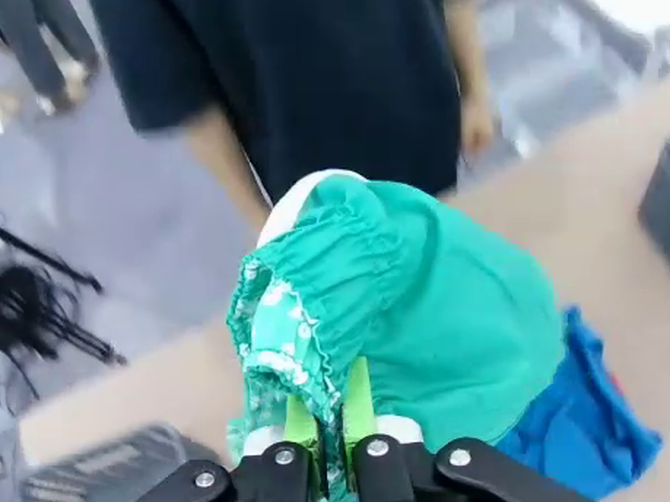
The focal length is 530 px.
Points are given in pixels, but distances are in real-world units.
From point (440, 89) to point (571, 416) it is 0.43 metres.
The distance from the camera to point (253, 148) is 0.67 metres.
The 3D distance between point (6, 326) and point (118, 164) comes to 0.82 metres.
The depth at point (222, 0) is 0.45 metres.
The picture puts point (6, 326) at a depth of 1.42 metres.
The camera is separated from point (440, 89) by 0.66 metres.
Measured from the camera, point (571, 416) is 0.49 metres away.
